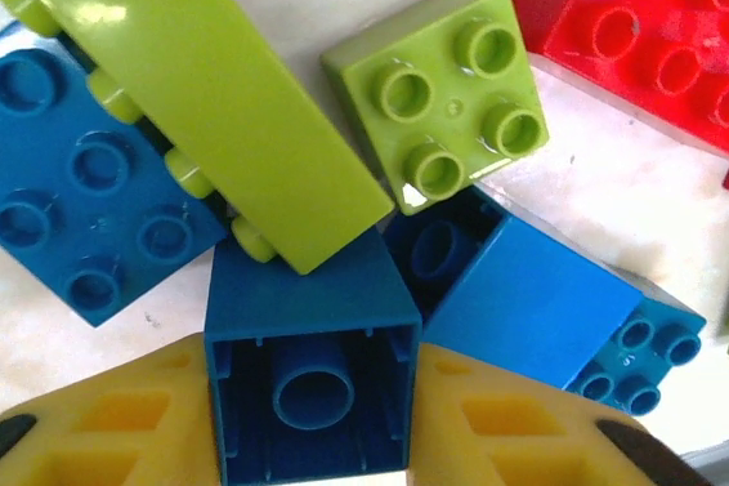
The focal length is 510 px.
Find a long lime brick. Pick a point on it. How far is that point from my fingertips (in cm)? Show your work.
Where the fingertips would meet: pixel (315, 365), depth: about 9.4 cm
Long lime brick: pixel (178, 61), depth: about 6.7 cm
Forward = object depth - fingertip depth = 6.7 - 9.4 = -2.7 cm
Right of the fingertips: about -1.8 cm
Down from the fingertips: about -5.0 cm
Total distance = sqrt(forward^2 + right^2 + down^2) = sqrt((-2.7)^2 + (-1.8)^2 + (-5.0)^2) = 6.0 cm
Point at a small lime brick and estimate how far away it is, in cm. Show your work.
Location: (442, 99)
Edge pixels: (365, 136), (524, 51)
Apparent size = sqrt((524 - 365)^2 + (136 - 51)^2) = 180 px
Physical size: about 3.0 cm
Depth = focal length * physical size / apparent size = 510 * 3.0 / 180 = 8.5 cm
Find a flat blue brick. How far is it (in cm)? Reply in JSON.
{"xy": [49, 177], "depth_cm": 8.0}
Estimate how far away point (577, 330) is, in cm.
9.8
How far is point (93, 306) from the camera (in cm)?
8.9
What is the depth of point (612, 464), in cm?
5.5
